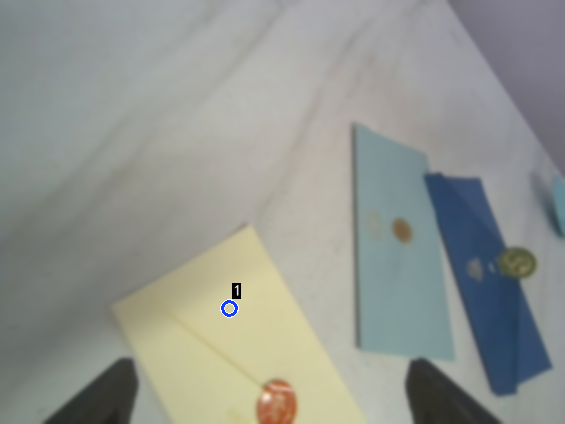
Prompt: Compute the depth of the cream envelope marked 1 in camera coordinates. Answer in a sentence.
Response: It's 20.4 cm away.

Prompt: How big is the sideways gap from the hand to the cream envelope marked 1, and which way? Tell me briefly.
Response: Approximately 3.4 cm left.

